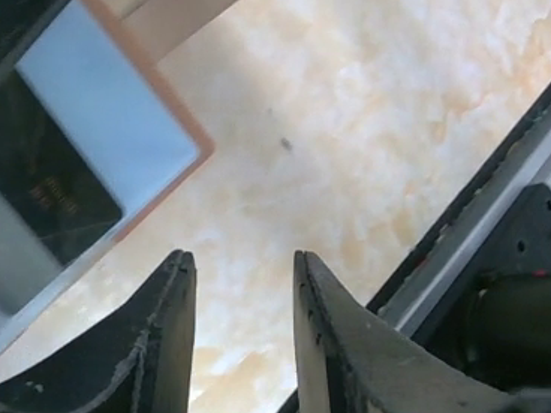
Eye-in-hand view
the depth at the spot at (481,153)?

37.7 cm, roughly.

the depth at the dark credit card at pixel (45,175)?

21.2 cm, roughly.

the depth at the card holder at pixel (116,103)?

23.5 cm, roughly.

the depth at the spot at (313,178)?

30.1 cm, roughly.

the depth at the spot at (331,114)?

31.2 cm, roughly.

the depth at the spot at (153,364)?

8.8 cm, roughly.

